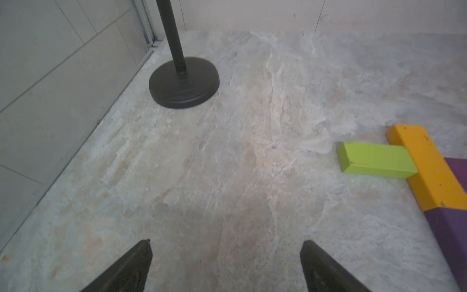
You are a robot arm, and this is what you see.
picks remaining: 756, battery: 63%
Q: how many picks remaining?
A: 756 picks
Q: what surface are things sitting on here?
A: grey marbled stone-look floor
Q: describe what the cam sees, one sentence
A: A marbled grey floor with a black round-based pole near the wall, a few green, orange and purple blocks on the right, and two dark gripper fingertips at the bottom edge.
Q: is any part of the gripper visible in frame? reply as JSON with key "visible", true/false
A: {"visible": true}
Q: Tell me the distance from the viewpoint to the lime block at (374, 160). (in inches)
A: The lime block at (374, 160) sits about 6.2 inches away.
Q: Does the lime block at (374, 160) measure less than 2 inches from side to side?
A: Yes
